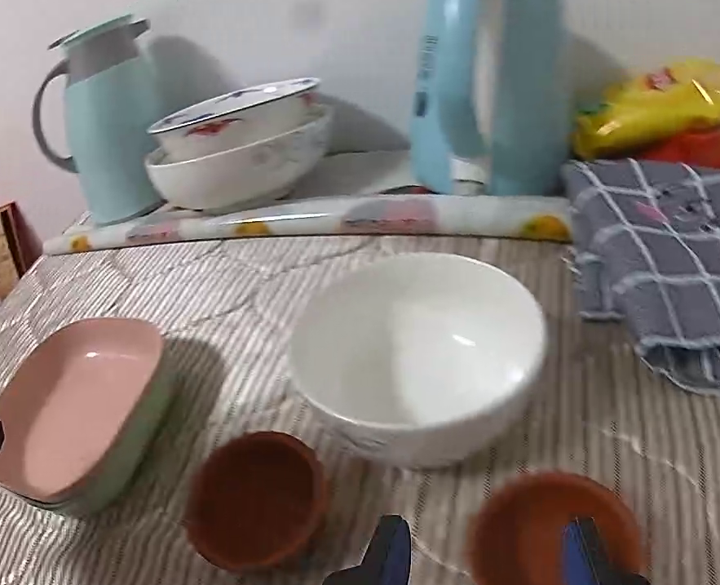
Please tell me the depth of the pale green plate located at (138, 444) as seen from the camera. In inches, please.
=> Its depth is about 10 inches.
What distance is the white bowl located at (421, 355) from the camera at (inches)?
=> Approximately 11 inches.
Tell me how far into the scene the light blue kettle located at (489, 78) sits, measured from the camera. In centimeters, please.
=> About 35 centimeters from the camera.
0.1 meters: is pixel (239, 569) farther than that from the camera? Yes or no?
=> Yes
